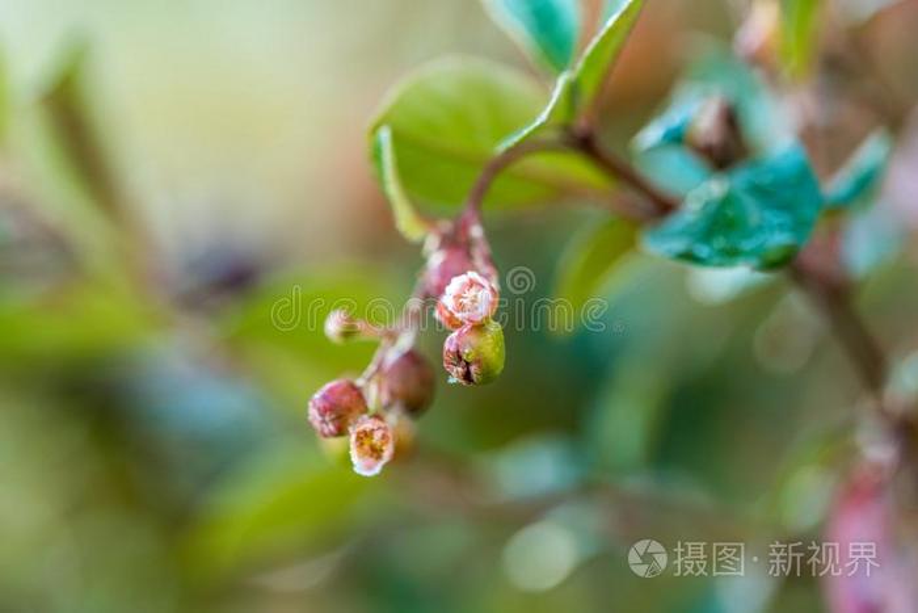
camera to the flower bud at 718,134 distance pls 16.0 cm.
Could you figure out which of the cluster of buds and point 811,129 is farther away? Point 811,129.
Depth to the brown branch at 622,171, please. 15.5 cm.
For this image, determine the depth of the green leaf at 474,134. 16.0 cm.
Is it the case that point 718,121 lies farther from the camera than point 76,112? Nope.
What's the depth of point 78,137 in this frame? 22.0 cm.
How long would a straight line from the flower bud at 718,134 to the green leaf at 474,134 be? 2.2 cm.
